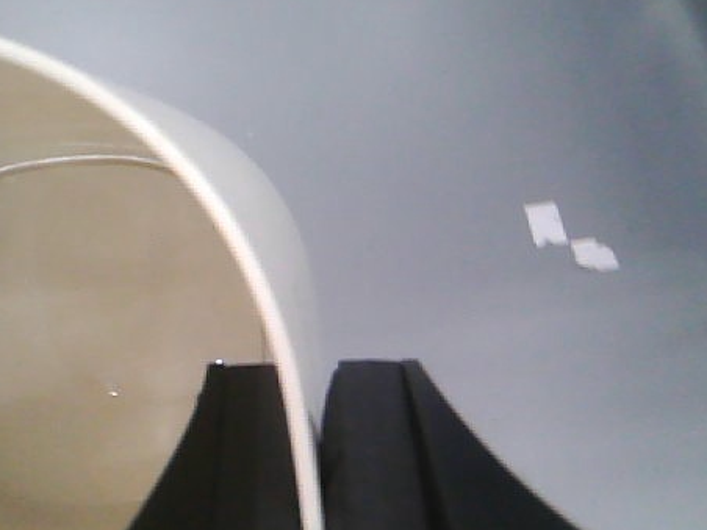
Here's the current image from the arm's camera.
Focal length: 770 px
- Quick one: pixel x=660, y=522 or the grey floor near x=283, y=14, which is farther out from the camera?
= grey floor near x=283, y=14
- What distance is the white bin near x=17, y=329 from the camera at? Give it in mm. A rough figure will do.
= 178
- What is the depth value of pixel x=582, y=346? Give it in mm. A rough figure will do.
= 1113
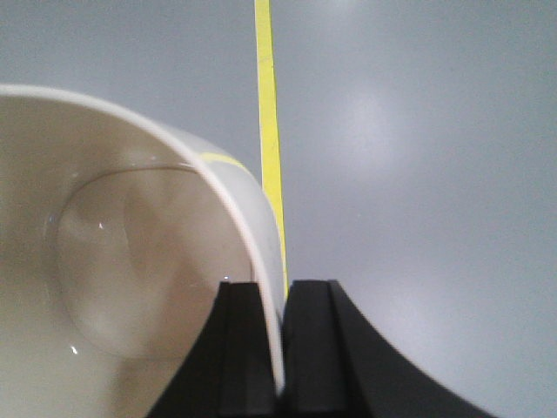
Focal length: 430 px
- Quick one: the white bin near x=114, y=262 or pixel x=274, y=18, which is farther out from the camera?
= pixel x=274, y=18
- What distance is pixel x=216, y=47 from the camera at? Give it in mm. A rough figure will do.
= 1528
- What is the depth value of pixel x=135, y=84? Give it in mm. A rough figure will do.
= 1459
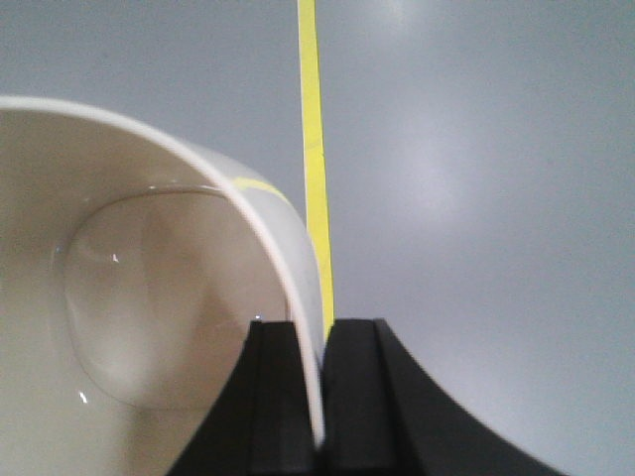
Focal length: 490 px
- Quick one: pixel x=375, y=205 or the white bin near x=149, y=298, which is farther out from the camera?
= pixel x=375, y=205
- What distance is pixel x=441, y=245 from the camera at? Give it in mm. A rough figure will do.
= 1157
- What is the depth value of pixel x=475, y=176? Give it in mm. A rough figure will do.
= 1252
